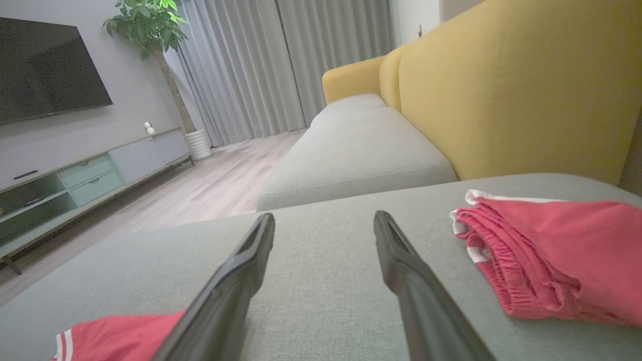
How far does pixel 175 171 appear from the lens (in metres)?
3.08

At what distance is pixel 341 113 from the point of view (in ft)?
5.36

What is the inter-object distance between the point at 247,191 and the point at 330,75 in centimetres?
176.5

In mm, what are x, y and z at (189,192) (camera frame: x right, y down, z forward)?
(-1127, -66, 2103)

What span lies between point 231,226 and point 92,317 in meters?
0.23

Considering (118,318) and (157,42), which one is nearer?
(118,318)

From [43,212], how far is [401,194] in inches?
96.62

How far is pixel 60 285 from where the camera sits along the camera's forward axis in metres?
0.42

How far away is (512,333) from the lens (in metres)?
0.18

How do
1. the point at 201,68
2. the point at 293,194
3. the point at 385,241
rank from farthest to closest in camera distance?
the point at 201,68 > the point at 293,194 > the point at 385,241

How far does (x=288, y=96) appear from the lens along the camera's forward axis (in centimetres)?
370.3

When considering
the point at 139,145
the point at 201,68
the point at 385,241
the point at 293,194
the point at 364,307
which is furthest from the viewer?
the point at 201,68

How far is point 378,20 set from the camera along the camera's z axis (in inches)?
124.61

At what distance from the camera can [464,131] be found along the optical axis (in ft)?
1.91

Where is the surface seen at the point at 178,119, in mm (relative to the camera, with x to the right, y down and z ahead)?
(-1978, -1122, 3390)

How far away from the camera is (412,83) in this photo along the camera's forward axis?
109.1 centimetres

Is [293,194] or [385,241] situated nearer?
[385,241]

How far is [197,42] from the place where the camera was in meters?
3.50

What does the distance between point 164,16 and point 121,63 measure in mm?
710

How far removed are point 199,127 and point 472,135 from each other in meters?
4.16

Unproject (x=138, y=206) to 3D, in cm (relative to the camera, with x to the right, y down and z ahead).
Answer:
(-155.9, 5.9, 207.6)

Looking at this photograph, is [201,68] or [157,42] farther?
[201,68]

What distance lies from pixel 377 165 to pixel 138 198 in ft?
8.22
